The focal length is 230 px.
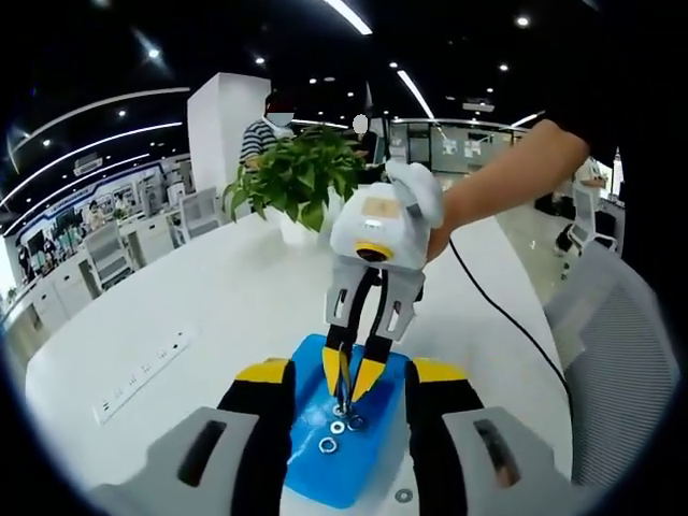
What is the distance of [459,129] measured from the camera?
184.69 inches

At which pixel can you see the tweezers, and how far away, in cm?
(342, 390), 18.2 cm

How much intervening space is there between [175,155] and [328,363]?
227.63 inches

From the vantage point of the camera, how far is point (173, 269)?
581mm

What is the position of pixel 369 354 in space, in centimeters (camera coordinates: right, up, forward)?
(1.8, -8.1, 18.2)

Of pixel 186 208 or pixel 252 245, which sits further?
pixel 186 208

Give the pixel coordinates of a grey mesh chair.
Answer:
(618, 356)

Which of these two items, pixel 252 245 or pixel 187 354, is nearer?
pixel 187 354

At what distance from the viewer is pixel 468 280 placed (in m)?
0.423

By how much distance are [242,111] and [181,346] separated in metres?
3.375

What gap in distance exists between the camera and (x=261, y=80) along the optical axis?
2.546m

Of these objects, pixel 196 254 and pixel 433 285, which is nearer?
pixel 433 285

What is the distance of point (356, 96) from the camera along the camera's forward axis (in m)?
3.981

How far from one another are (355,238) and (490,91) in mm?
5558

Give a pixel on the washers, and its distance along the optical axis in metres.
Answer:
(339, 427), 0.190 metres

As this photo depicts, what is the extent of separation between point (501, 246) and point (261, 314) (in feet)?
2.105

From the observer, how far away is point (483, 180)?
0.208 m

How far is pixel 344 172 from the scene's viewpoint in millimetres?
538

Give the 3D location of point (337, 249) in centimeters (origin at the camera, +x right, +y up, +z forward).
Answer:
(-0.9, 0.7, 18.2)

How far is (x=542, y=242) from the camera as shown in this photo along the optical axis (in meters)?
2.440
